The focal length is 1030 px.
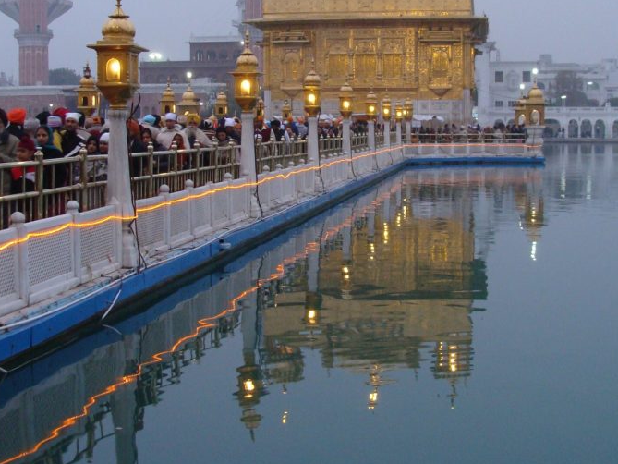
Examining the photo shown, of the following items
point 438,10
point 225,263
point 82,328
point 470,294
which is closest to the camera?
point 82,328

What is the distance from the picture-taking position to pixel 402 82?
1930 inches

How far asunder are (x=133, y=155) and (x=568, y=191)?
16480mm

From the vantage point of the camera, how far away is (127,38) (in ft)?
33.7

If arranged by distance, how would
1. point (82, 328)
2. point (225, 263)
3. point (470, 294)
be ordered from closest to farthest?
point (82, 328), point (470, 294), point (225, 263)

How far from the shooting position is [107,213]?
972 cm

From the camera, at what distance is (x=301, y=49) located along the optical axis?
49.3m

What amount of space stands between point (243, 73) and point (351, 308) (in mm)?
7676

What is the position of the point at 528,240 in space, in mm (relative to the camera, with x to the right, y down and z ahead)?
(3220, 127, 15041)

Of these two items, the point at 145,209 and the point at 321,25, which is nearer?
the point at 145,209

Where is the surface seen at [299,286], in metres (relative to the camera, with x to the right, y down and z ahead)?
(-0.10, 0.59, 11.21)

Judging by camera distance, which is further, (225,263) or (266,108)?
(266,108)

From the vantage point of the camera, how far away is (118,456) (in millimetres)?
5766

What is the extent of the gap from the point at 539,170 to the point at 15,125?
28874 millimetres

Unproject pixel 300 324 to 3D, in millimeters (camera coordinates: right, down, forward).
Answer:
(-73, 817, 9100)

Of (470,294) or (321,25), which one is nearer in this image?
(470,294)

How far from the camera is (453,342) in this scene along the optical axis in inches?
328

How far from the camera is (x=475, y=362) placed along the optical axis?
768 centimetres

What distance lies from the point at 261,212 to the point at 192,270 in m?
4.26

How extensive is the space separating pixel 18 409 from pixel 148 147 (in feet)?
18.0

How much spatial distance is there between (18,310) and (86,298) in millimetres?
983

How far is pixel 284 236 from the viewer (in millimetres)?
16052

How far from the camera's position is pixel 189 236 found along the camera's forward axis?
1244cm
